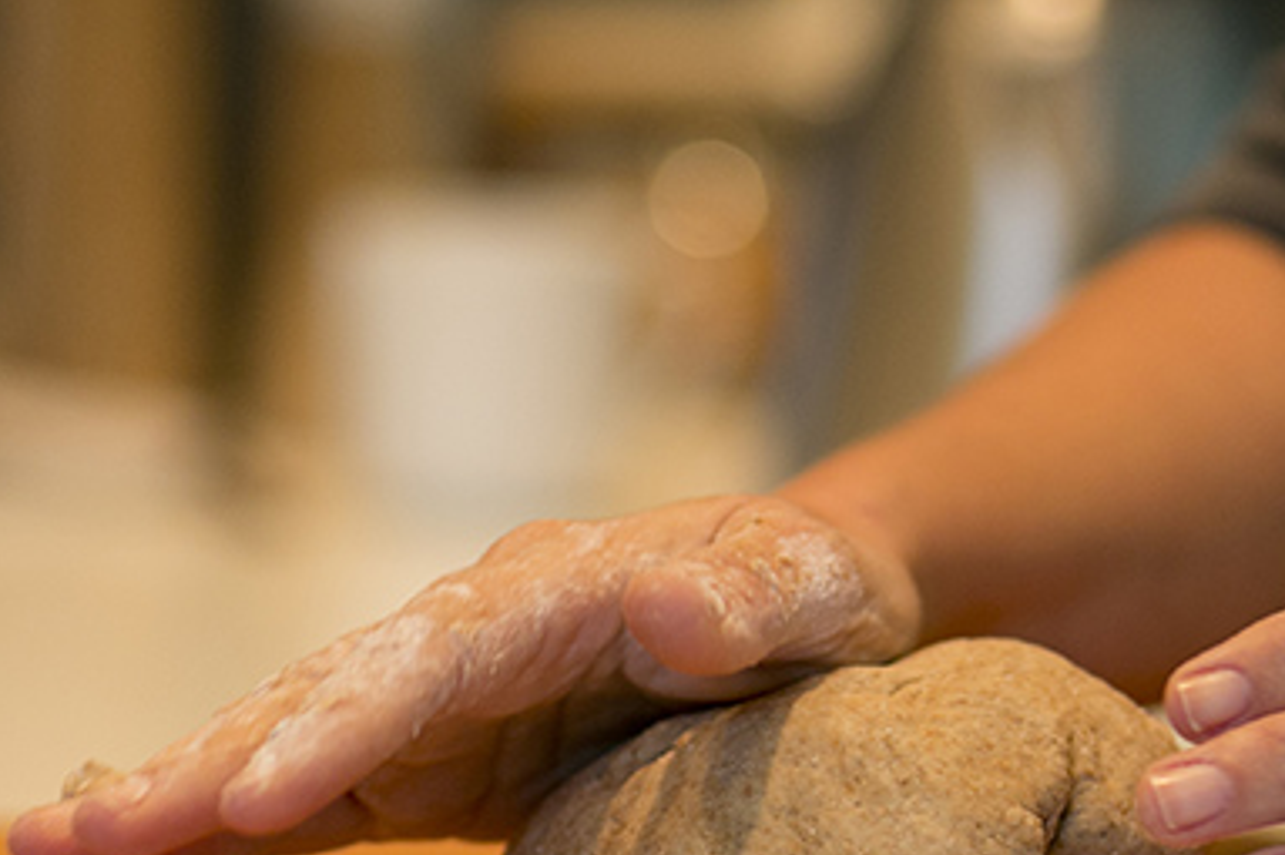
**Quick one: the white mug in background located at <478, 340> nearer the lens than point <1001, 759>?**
No

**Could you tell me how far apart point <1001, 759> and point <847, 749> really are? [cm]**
About 2.1 cm apart.

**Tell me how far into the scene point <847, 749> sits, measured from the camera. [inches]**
Approximately 22.3 in.

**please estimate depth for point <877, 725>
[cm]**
Roughly 56.9 cm.

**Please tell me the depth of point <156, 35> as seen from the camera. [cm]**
Depth: 126.5 cm.

